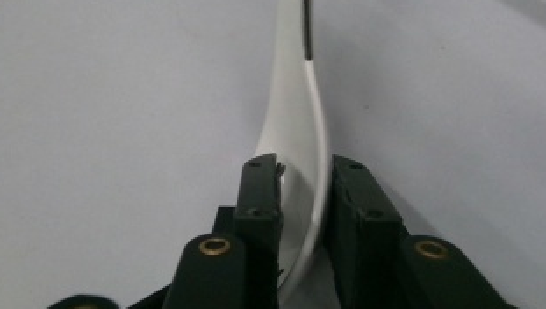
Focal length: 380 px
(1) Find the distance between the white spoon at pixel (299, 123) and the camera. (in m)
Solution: 0.103
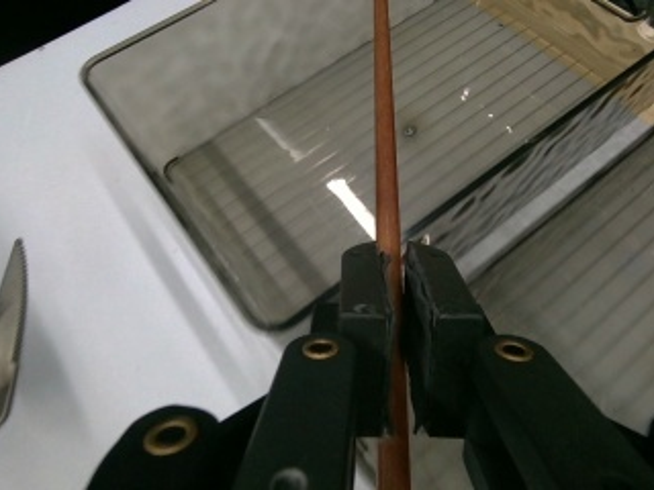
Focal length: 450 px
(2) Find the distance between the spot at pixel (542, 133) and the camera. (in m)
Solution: 0.157
